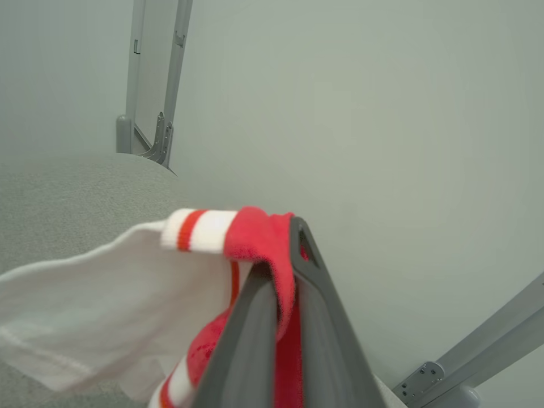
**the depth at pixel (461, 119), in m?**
About 0.411 meters

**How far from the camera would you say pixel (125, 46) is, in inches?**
About 28.1 inches

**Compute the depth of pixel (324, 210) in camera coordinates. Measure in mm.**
About 600 millimeters

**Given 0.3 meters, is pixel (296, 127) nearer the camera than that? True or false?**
False

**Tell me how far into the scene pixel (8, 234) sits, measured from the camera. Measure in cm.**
About 29.7 centimeters

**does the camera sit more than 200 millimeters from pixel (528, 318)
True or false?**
True

